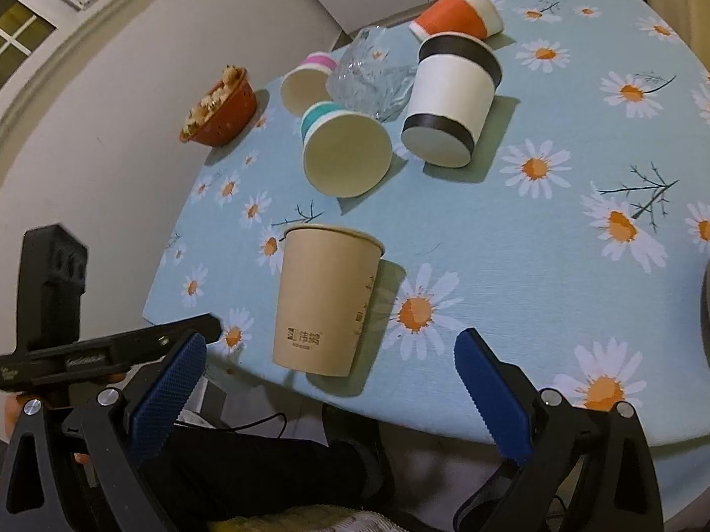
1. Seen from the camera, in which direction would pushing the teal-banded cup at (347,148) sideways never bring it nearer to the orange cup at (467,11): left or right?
Left.
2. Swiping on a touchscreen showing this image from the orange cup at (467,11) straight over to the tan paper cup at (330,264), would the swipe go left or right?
Left.
